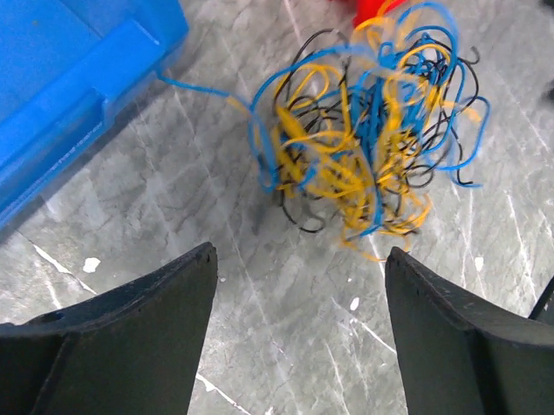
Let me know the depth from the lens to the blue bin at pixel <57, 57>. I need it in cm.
16.1 cm
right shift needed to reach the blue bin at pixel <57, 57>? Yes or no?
no
